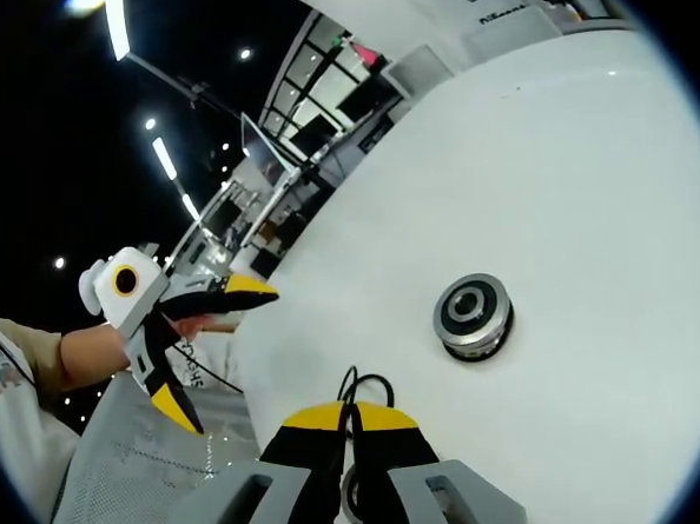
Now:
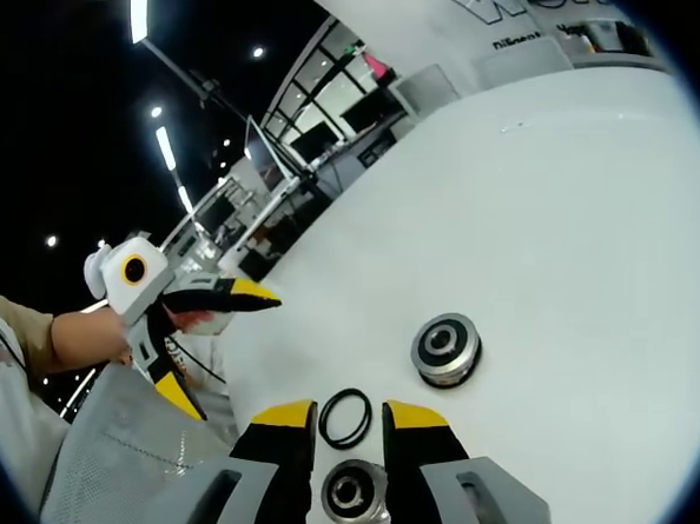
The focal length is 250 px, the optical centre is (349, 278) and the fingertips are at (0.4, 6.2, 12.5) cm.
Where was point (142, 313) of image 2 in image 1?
[139, 324]
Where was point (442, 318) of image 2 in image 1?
[465, 280]
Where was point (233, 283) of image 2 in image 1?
[228, 281]
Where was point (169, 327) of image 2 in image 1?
[171, 336]
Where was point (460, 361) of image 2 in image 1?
[490, 327]
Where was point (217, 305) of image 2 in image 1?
[214, 307]
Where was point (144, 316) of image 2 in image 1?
[141, 327]
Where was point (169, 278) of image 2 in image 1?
[163, 285]
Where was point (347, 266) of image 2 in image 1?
[355, 247]
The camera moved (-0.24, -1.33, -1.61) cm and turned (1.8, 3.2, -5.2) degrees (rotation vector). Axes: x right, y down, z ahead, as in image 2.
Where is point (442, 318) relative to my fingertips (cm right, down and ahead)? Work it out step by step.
Match in image 1: (465, 280)
Lens distortion: small
Without the rotation = (465, 280) rotated by (-1.8, -3.2, 5.2) degrees = (448, 297)
Disparity in y = 297 - 318 = -21 px
Pixels from centre = 297 - 278 = 19 px
Depth = (focal length · move down - pixels from centre · move ahead) / disparity = (250 · (-1.33) - 19 · (-1.61)) / (-21) = (-332.5 - (-30.59)) / (-21) = -301.91 / (-21) = 14.4 cm
Right of the camera ≈ 5.7 cm
Down from the camera ≈ 2.5 cm
Offset = (right, down, depth) - fingertips = (5.7, 2.5, 14.4) - (0.4, 6.2, 12.5) = (5.3, -3.7, 1.9) cm
Would the fingertips close on that exact spot? no
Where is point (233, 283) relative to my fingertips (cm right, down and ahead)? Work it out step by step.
Match in image 1: (228, 281)
Lens distortion: too large to triangulate
Depth ≈ 21.9 cm
Right of the camera ≈ -10.9 cm
Down from the camera ≈ 0.5 cm
Offset = (right, down, depth) - fingertips = (-10.9, 0.5, 21.9) - (0.4, 6.2, 12.5) = (-11.3, -5.7, 9.4) cm
Would the fingertips close on that exact spot? no
